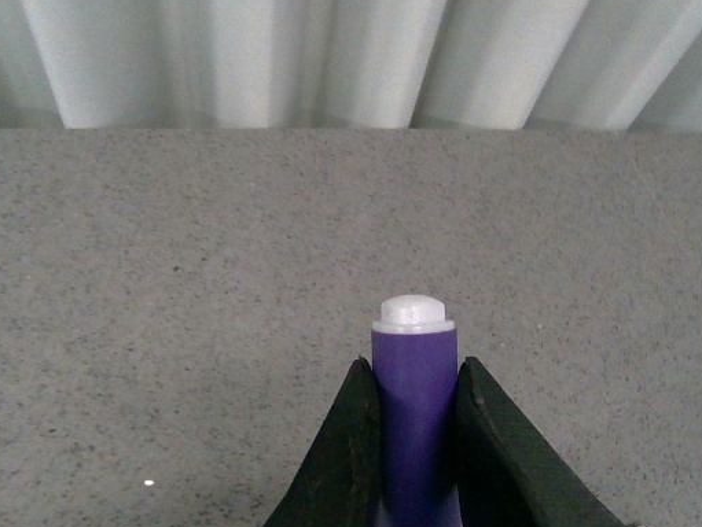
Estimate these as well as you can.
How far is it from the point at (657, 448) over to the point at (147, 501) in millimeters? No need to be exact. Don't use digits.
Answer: Three hundred seven millimetres
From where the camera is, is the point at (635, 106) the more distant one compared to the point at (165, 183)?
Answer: Yes
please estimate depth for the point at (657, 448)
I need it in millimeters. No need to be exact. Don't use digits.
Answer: Three hundred forty-five millimetres
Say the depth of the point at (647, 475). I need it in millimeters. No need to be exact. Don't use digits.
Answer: Three hundred thirty-three millimetres
